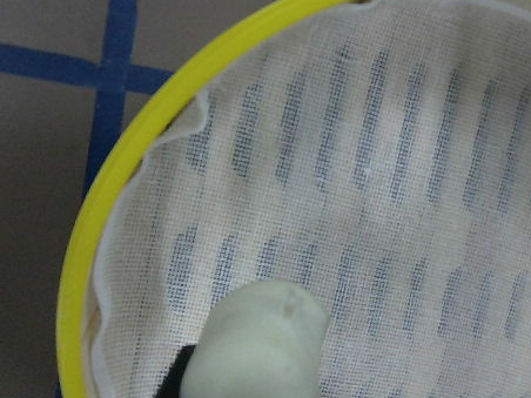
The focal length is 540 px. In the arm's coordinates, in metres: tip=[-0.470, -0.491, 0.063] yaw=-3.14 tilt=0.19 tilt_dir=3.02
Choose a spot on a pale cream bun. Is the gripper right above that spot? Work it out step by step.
Pale cream bun: at (256, 358)
Going straight down, the gripper lands at: (344, 301)
Offset right in the picture ≈ -0.036 m
Offset up in the picture ≈ 0.018 m, ignoring height (the point only appears below the landing spot because of the viewpoint)
Picture right, in the arm's axes = (cos(yaw), sin(yaw)) = (cos(-3.14), sin(-3.14)) = (-1.000, -0.002)
Picture up, in the arm's axes = (-sin(yaw), cos(yaw)) = (0.002, -1.000)
Move = offset right * picture right + offset up * picture up = -0.036 * (-1.000, -0.002) + 0.018 * (0.002, -1.000) = (0.036, -0.018) m
Goal = tip + move = (-0.470, -0.491) + (0.036, -0.018) = (-0.434, -0.509) m
Distance to move = sqrt(0.036^2 + (-0.018)^2) = 0.040 m
Lined up (within 0.02 m)? 0.040 >= 0.02, so no
